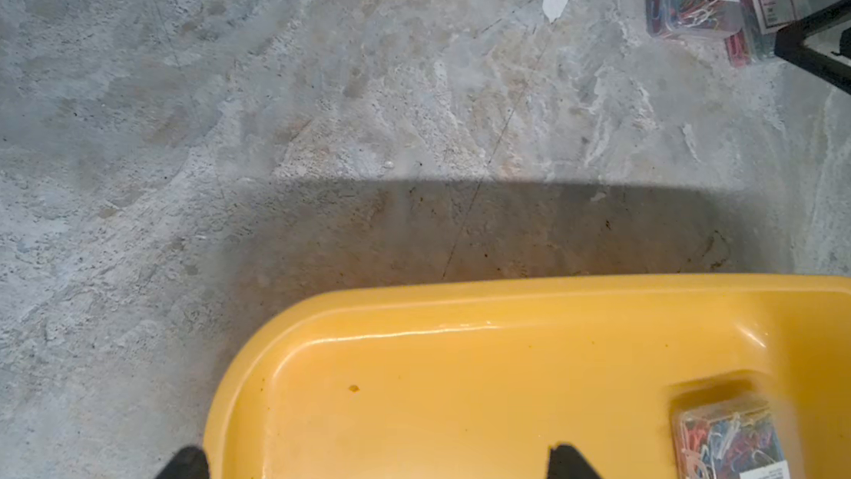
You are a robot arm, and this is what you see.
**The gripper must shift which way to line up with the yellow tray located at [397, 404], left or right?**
Right for the yellow tray located at [397, 404].

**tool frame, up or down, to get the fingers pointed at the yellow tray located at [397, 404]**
It's down.

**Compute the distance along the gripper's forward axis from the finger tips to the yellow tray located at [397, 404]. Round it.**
Looks like 0.12 meters.

